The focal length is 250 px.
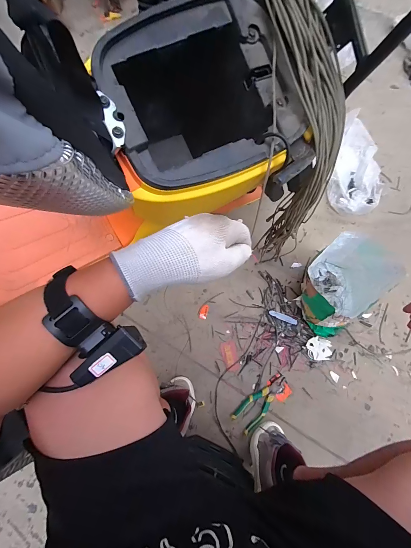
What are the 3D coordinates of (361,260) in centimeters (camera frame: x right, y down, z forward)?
(48.9, -4.1, 79.7)

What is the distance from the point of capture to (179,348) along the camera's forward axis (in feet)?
2.635

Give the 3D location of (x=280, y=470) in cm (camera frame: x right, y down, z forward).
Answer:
(16.6, 43.4, 56.2)

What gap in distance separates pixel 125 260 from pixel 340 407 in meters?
0.838

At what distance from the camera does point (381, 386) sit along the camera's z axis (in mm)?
787

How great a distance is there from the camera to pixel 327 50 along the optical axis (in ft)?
1.205

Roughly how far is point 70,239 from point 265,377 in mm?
677

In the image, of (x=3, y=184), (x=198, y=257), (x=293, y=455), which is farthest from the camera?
(x=293, y=455)

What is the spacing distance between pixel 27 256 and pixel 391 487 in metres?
0.811

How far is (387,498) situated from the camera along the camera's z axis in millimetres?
339

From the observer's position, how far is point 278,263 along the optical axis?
90.8 cm

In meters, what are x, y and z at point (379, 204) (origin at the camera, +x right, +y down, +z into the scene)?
(0.695, -0.279, 1.019)

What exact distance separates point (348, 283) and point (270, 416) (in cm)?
48.6

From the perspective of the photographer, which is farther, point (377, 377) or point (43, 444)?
point (377, 377)

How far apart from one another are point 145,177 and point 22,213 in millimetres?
423

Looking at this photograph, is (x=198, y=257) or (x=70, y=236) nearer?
(x=198, y=257)

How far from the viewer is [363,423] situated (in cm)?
76.5

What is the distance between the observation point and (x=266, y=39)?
1.297 feet

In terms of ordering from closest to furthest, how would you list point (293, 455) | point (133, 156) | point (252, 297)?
1. point (133, 156)
2. point (293, 455)
3. point (252, 297)

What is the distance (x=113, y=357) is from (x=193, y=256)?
12.5cm

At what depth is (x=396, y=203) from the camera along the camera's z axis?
101.6 centimetres

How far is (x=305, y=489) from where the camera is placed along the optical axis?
0.425 meters

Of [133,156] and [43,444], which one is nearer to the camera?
[43,444]
